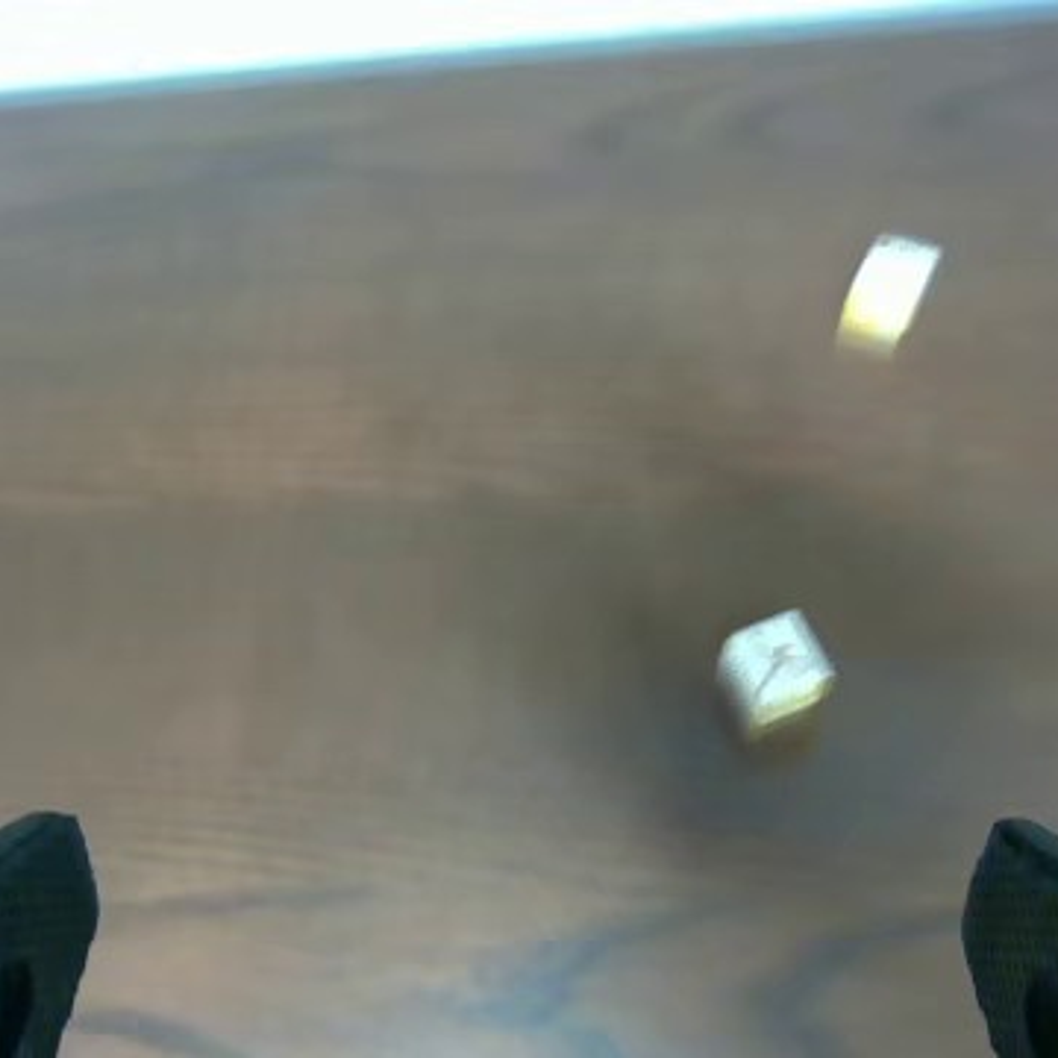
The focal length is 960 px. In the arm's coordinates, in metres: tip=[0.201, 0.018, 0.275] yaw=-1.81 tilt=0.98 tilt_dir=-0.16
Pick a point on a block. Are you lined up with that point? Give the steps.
Block: pixel (771, 665)
Spot straight below the gripper: (614, 1019)
Error right in the image ≈ 0.066 m
Error up in the image ≈ 0.121 m
Image right, in the arm's axes = (cos(yaw), sin(yaw)) = (cos(-1.81), sin(-1.81)) = (-0.237, -0.972)
Image up, in the arm's axes = (-sin(yaw), cos(yaw)) = (0.972, -0.237)
Move = error right × image right + error up × image up = 0.066 × (-0.237, -0.972) + 0.121 × (0.972, -0.237) = (0.102, -0.093) m
Target = tip + move = (0.201, 0.018) + (0.102, -0.093) = (0.303, -0.075) m
Length of the move = √(0.102² + (-0.093)²) = 0.138 m
Lined up (within 0.02 m)? 0.138 ≥ 0.02, so no
